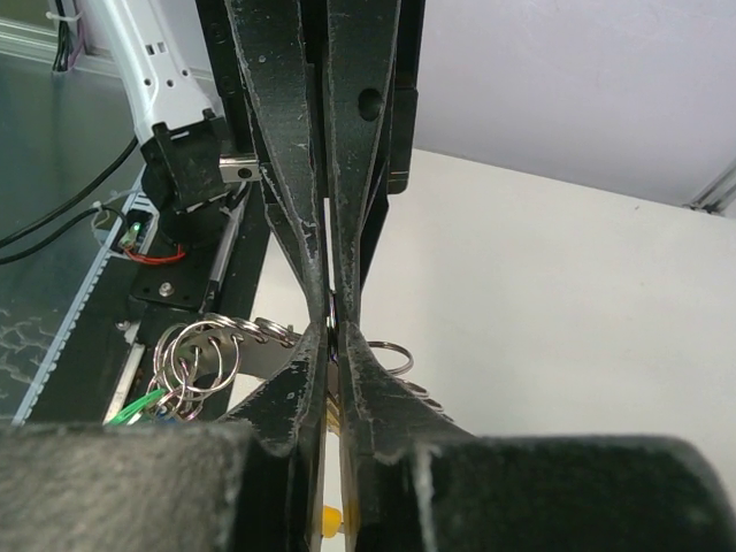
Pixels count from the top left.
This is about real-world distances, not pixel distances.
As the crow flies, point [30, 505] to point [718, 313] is 794 millimetres.
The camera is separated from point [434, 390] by 502 millimetres.
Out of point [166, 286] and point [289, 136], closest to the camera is point [289, 136].
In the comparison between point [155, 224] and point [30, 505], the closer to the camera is point [30, 505].
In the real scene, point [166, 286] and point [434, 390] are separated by 290 millimetres, point to point.
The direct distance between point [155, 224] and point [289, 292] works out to 171 millimetres.
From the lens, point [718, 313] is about 665 millimetres away.
